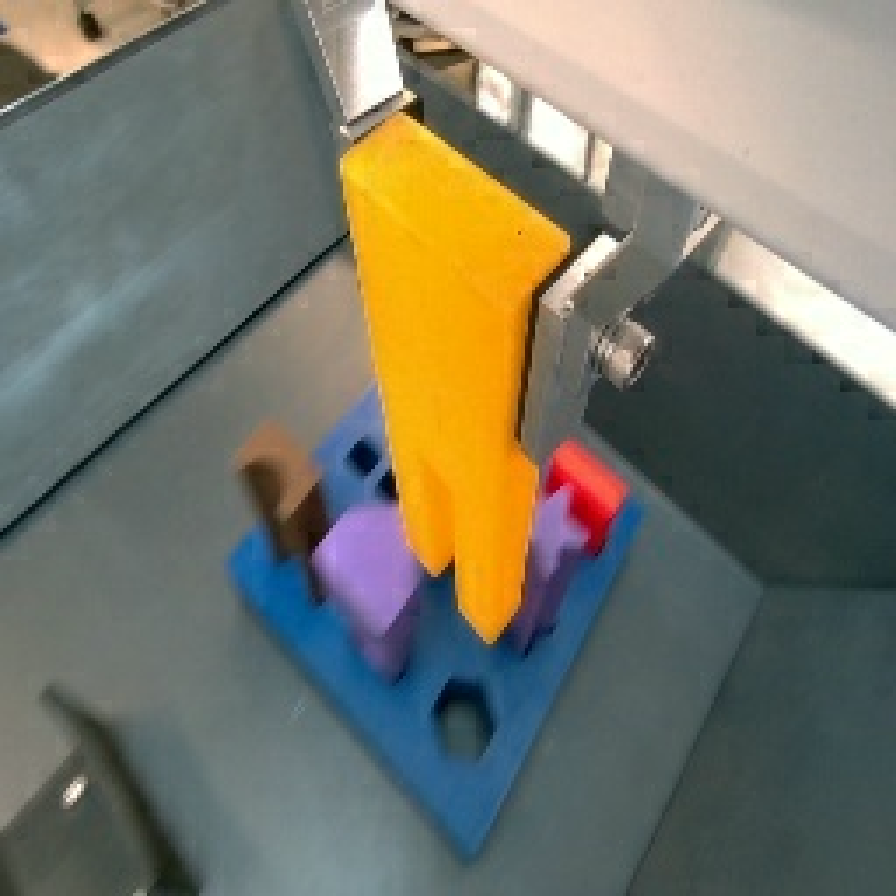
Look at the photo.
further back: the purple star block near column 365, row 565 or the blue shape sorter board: blue shape sorter board
